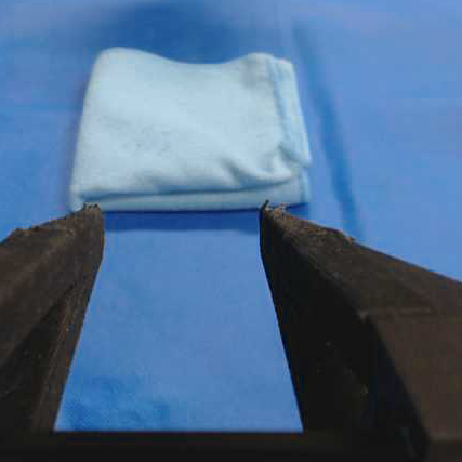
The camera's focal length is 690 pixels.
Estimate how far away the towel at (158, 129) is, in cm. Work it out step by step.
True size ~ 14.5 cm
Edge pixels: (79, 129), (304, 129)
Size in the image = 304 - 79 = 225 px
Distance = focal length * true size / size in the image = 690 * 14.5 / 225 = 44.5 cm
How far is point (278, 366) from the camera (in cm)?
33.5
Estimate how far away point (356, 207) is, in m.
0.413
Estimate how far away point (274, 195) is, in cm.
40.5
